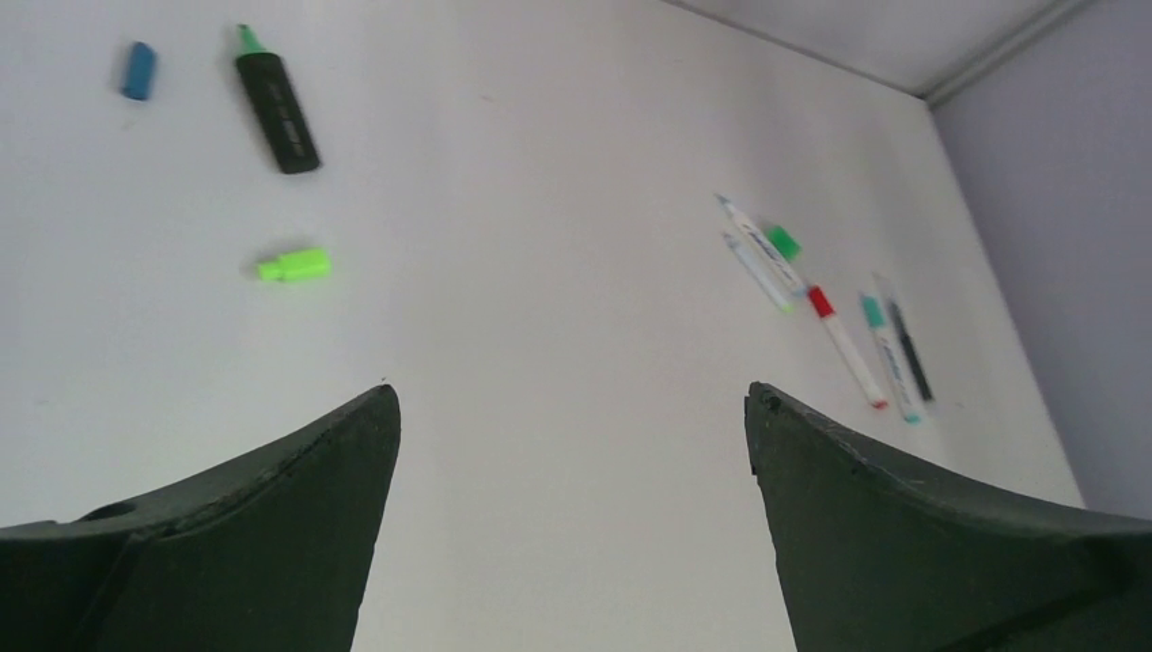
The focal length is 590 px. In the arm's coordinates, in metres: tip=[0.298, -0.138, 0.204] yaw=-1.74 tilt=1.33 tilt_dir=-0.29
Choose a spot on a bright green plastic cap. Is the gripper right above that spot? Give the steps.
Bright green plastic cap: at (295, 265)
Spot straight below the gripper: (404, 497)
Gap right in the image ≈ -0.075 m
Gap up in the image ≈ 0.116 m
Image right, in the arm's axes = (cos(yaw), sin(yaw)) = (cos(-1.74), sin(-1.74)) = (-0.168, -0.986)
Image up, in the arm's axes = (-sin(yaw), cos(yaw)) = (0.986, -0.168)
Move = gap right × image right + gap up × image up = -0.075 × (-0.168, -0.986) + 0.116 × (0.986, -0.168) = (0.127, 0.054) m
Goal = tip + move = (0.298, -0.138) + (0.127, 0.054) = (0.425, -0.084) m
Length of the move = √(0.127² + 0.054²) = 0.138 m
Lined up (within 0.02 m)? 0.138 ≥ 0.02, so no
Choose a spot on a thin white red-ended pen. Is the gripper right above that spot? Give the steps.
Thin white red-ended pen: at (848, 351)
Spot straight below the gripper: (404, 497)
Gap right in the image ≈ 0.374 m
Gap up in the image ≈ 0.150 m
Image right, in the arm's axes = (cos(yaw), sin(yaw)) = (cos(-1.74), sin(-1.74)) = (-0.168, -0.986)
Image up, in the arm's axes = (-sin(yaw), cos(yaw)) = (0.986, -0.168)
Move = gap right × image right + gap up × image up = 0.374 × (-0.168, -0.986) + 0.150 × (0.986, -0.168) = (0.085, -0.394) m
Goal = tip + move = (0.298, -0.138) + (0.085, -0.394) = (0.383, -0.532) m
Length of the move = √(0.085² + (-0.394)²) = 0.403 m
Lined up (within 0.02 m)? 0.403 ≥ 0.02, so no
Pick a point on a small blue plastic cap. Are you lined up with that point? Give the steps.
Small blue plastic cap: at (137, 71)
Spot straight below the gripper: (404, 497)
Gap right in the image ≈ -0.171 m
Gap up in the image ≈ 0.211 m
Image right, in the arm's axes = (cos(yaw), sin(yaw)) = (cos(-1.74), sin(-1.74)) = (-0.168, -0.986)
Image up, in the arm's axes = (-sin(yaw), cos(yaw)) = (0.986, -0.168)
Move = gap right × image right + gap up × image up = -0.171 × (-0.168, -0.986) + 0.211 × (0.986, -0.168) = (0.237, 0.133) m
Goal = tip + move = (0.298, -0.138) + (0.237, 0.133) = (0.535, -0.005) m
Length of the move = √(0.237² + 0.133²) = 0.272 m
Lined up (within 0.02 m)? 0.272 ≥ 0.02, so no
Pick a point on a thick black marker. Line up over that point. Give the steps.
Thick black marker: at (277, 112)
Spot straight below the gripper: (404, 497)
Gap right in the image ≈ -0.102 m
Gap up in the image ≈ 0.209 m
Image right, in the arm's axes = (cos(yaw), sin(yaw)) = (cos(-1.74), sin(-1.74)) = (-0.168, -0.986)
Image up, in the arm's axes = (-sin(yaw), cos(yaw)) = (0.986, -0.168)
Move = gap right × image right + gap up × image up = -0.102 × (-0.168, -0.986) + 0.209 × (0.986, -0.168) = (0.223, 0.065) m
Goal = tip + move = (0.298, -0.138) + (0.223, 0.065) = (0.521, -0.073) m
Length of the move = √(0.223² + 0.065²) = 0.232 m
Already lined up (within 0.02 m)? 0.232 ≥ 0.02, so no
